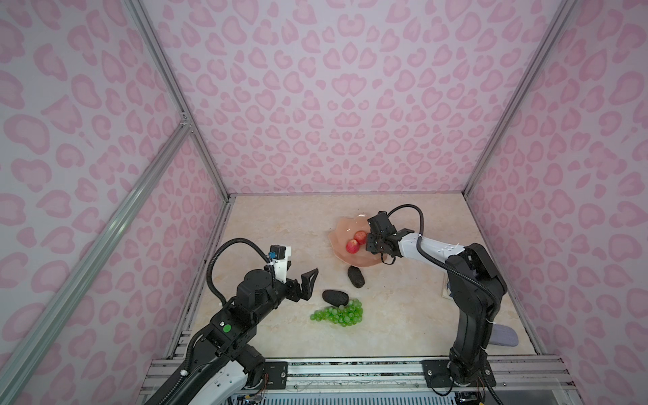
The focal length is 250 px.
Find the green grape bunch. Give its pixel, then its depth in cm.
(350, 313), 81.2 cm
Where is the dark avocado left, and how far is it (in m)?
(336, 298), 0.856 m
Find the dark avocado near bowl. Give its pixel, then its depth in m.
(354, 274), 0.914 m
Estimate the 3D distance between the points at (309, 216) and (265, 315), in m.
0.620
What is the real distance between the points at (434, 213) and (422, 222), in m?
0.490
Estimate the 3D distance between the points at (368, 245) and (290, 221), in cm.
40.0
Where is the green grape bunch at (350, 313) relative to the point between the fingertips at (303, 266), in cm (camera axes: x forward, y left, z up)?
8.7, -14.2, -16.8
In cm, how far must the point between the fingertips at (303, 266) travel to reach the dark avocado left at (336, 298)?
21.2
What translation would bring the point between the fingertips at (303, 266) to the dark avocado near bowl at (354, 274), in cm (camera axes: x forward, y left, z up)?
18.9, -16.3, -6.7
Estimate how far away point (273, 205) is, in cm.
120.6
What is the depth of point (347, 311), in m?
0.831
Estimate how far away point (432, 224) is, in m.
1.121
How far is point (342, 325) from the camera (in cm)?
82.2
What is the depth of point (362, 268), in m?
0.963
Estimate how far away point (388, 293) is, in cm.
91.5
